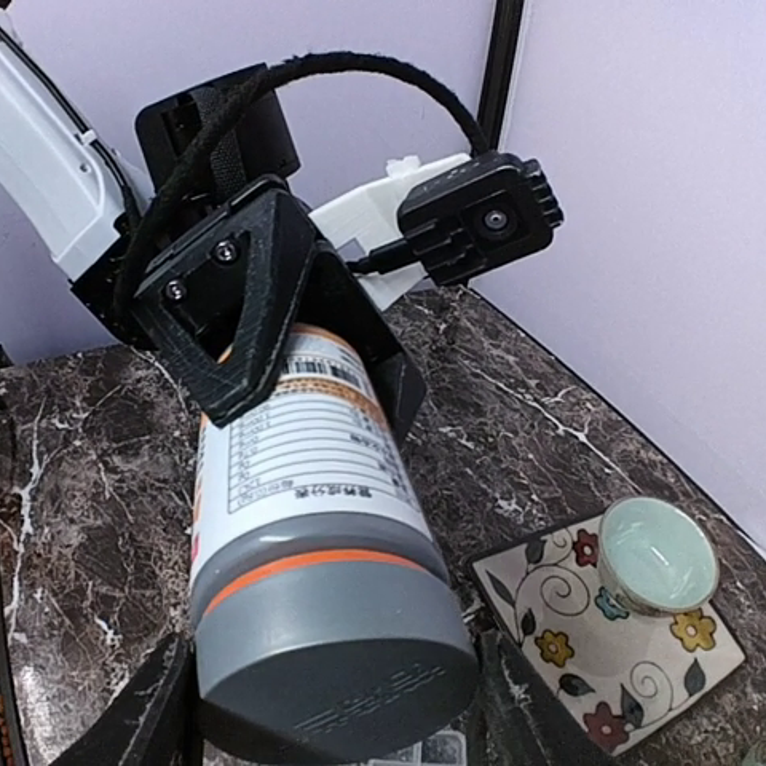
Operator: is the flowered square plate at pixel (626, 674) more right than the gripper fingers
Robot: yes
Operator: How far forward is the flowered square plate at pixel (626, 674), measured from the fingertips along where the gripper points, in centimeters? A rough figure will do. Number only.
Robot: 16
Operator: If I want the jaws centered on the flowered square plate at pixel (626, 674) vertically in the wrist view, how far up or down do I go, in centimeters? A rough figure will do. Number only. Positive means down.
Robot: 28
